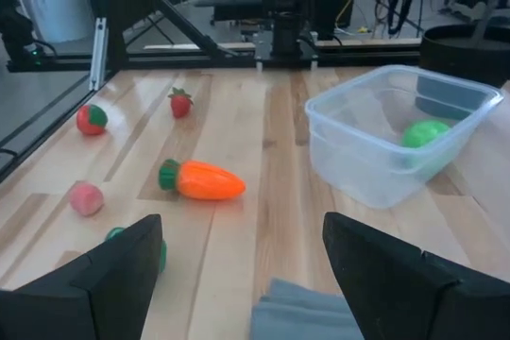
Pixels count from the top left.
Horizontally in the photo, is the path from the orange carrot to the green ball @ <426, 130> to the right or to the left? right
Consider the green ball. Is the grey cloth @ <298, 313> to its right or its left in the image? left
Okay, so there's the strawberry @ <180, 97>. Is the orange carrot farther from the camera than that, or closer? closer
